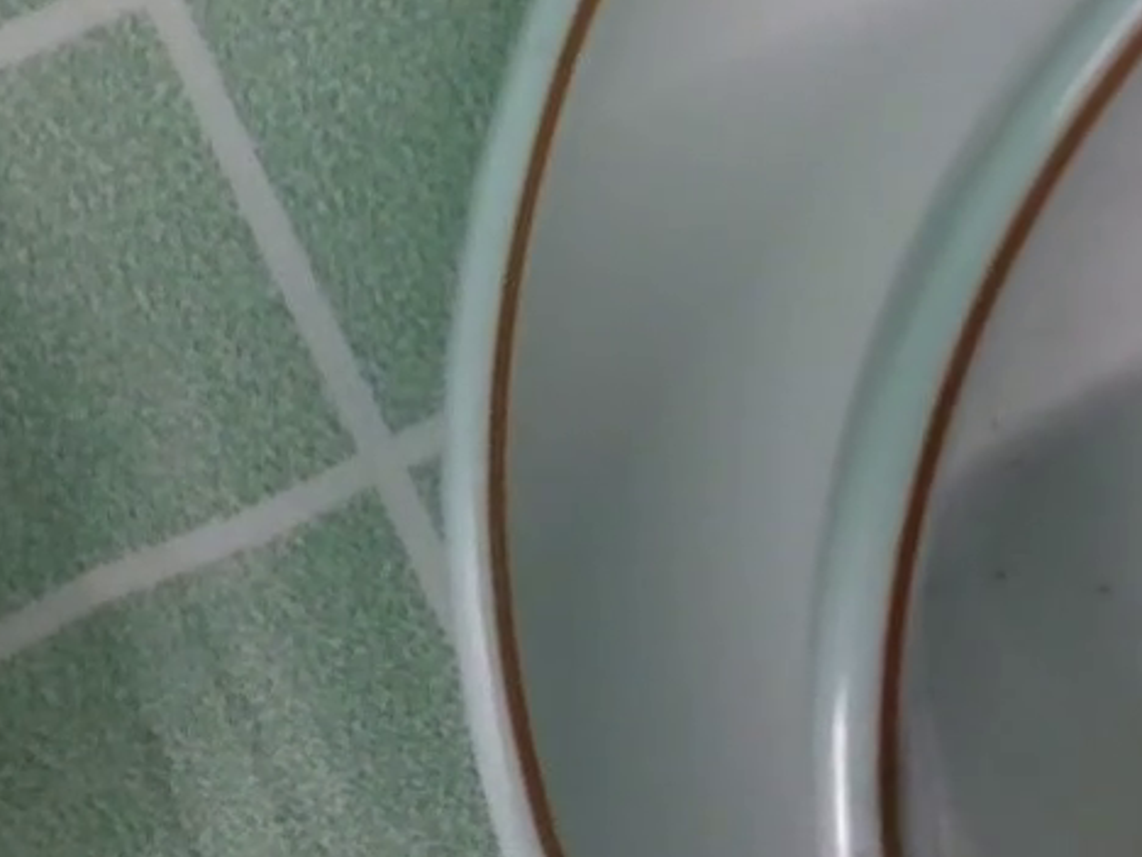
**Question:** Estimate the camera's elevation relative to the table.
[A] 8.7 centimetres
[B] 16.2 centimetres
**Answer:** [B] 16.2 centimetres

